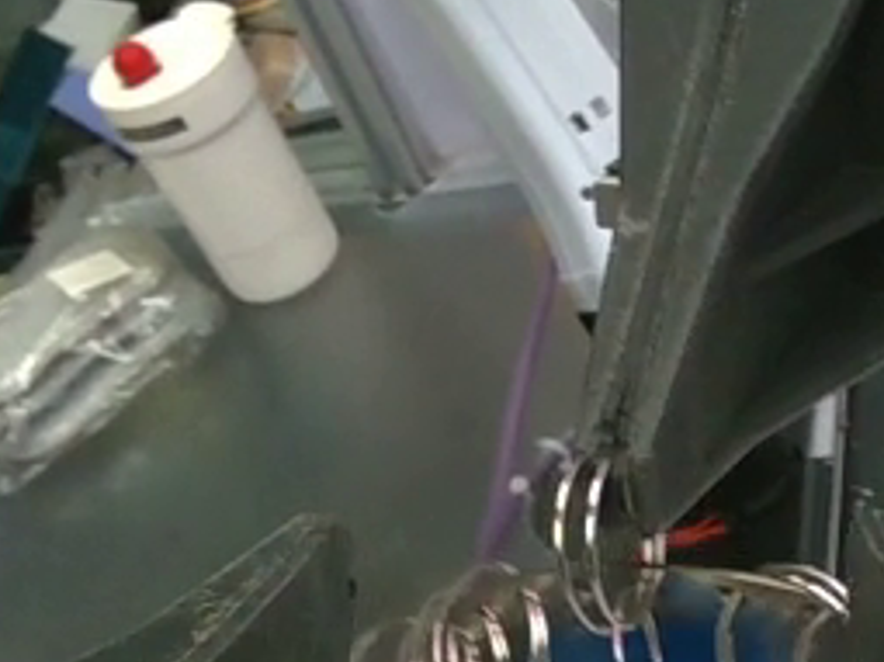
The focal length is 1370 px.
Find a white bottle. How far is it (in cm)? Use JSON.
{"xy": [175, 91], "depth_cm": 73.1}
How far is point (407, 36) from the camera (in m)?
0.82
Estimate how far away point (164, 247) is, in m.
0.85
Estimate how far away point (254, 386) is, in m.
0.79
